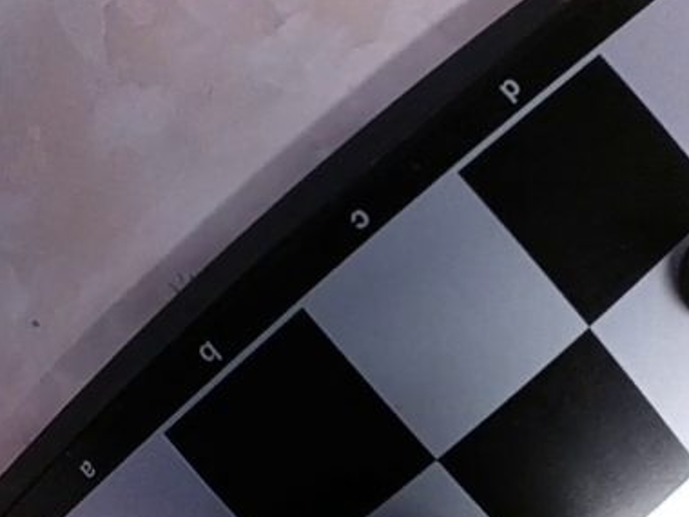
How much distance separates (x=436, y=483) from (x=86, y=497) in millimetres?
61

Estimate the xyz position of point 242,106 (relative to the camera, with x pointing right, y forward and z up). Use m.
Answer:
(-0.020, 0.119, 0.029)

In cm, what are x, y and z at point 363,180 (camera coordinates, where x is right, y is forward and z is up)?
(0.3, 9.9, 1.2)

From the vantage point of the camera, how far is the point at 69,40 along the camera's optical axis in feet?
0.41

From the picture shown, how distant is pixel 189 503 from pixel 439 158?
6.9 centimetres

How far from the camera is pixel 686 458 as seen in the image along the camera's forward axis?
0.09 metres

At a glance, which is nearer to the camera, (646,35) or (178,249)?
(646,35)

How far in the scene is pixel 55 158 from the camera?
0.12 meters

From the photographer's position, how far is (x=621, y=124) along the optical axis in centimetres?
9.5

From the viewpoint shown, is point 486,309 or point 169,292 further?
point 169,292

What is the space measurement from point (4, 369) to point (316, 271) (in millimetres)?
75

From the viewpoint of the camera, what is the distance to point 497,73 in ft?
0.32

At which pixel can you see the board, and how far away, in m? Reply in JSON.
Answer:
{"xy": [368, 318], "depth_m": 0.098}

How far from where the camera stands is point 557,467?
0.306ft

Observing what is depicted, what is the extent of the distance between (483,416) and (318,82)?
2.64 inches

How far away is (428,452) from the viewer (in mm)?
96

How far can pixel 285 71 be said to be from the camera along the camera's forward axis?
119mm
